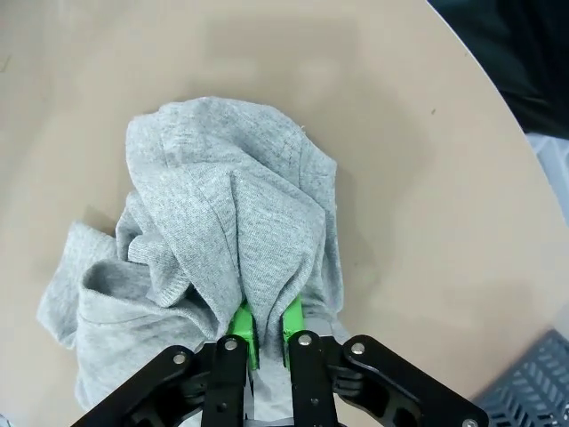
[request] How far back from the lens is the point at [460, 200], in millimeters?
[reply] Somewhere near 176 millimeters.
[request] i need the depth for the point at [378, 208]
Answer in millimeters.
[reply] Depth: 176 millimeters.
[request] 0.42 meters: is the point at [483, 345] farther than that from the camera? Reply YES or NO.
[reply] NO.
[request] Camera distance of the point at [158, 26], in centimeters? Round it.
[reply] It's roughly 14 centimeters from the lens.
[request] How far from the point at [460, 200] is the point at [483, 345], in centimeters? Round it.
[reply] Looks like 13 centimeters.
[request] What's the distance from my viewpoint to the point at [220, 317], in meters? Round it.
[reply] Roughly 0.12 meters from the viewpoint.
